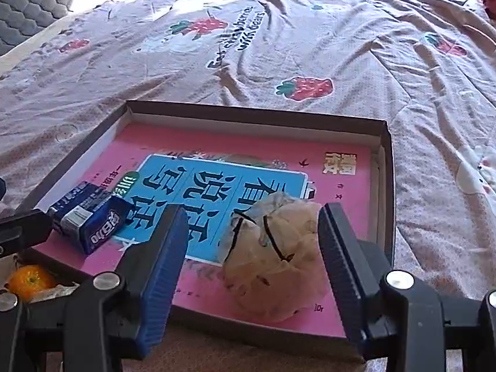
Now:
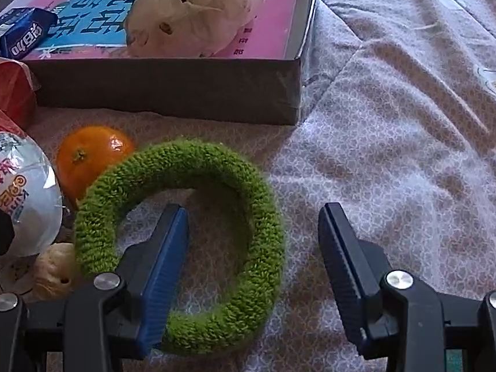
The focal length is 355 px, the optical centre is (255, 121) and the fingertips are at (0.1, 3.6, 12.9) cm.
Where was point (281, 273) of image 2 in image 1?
out of view
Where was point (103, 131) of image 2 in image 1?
out of view
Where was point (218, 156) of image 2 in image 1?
out of view
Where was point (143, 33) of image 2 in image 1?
[244, 285]
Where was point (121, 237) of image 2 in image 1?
out of view
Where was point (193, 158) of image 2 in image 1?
out of view
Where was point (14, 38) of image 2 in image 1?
[93, 229]
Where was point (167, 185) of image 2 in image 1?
out of view
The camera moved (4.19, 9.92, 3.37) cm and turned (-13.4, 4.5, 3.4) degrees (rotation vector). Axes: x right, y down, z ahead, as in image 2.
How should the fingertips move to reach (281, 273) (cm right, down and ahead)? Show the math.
Match in image 1: out of view, so can't triangulate
Depth by eye ≈ 11.0 cm
Right of the camera ≈ 0.9 cm
Down from the camera ≈ 5.0 cm
From the fingertips = (right, down, depth) - fingertips = (0.9, 5.0, 11.0) - (0.1, 3.6, 12.9) = (0.8, 1.4, -1.9) cm
Between the fingers? yes
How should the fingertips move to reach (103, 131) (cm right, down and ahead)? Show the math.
Match in image 1: out of view, so can't triangulate
Depth by eye ≈ 14.0 cm
Right of the camera ≈ -6.4 cm
Down from the camera ≈ 0.4 cm
From the fingertips = (right, down, depth) - fingertips = (-6.4, 0.4, 14.0) - (0.1, 3.6, 12.9) = (-6.5, -3.2, 1.1) cm
Between the fingers? no
